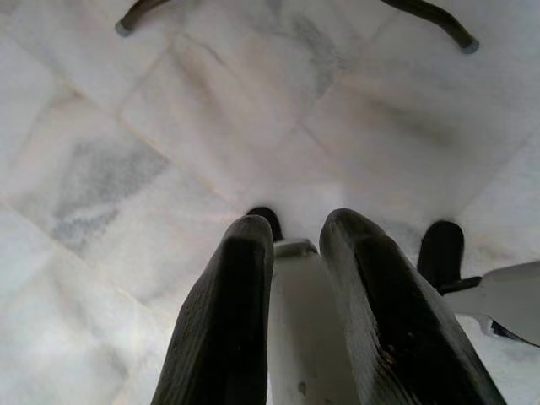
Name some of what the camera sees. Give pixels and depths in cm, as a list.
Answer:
- pale tiled floor (102, 169): 64.8 cm

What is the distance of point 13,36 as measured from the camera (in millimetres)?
652

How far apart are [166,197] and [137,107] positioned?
0.590 ft

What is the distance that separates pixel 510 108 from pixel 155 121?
2.161 feet

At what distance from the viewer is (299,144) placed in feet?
2.094

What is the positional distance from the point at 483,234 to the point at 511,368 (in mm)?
252

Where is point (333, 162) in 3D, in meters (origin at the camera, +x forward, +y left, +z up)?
(0.635, -0.112, 0.075)

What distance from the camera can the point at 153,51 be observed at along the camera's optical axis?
645mm

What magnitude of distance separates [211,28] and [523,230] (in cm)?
68.7

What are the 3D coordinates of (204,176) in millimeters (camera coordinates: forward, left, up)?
(643, 128, 49)

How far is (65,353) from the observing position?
25.80 inches

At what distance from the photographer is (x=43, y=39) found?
2.133 feet

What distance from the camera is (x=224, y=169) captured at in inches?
25.27

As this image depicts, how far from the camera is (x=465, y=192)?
0.625 m

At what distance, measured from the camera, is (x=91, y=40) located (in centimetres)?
64.7
